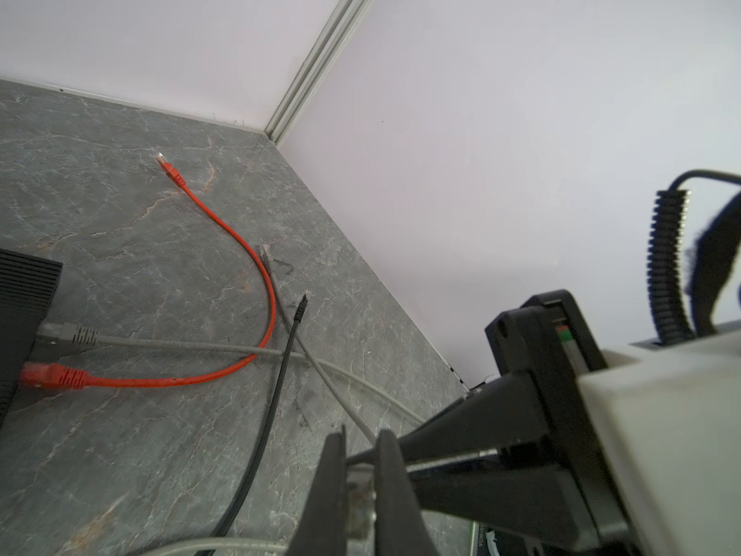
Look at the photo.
What side-to-side motion aligns the claw with the grey plug at 358,492? -> right: 0.2 cm
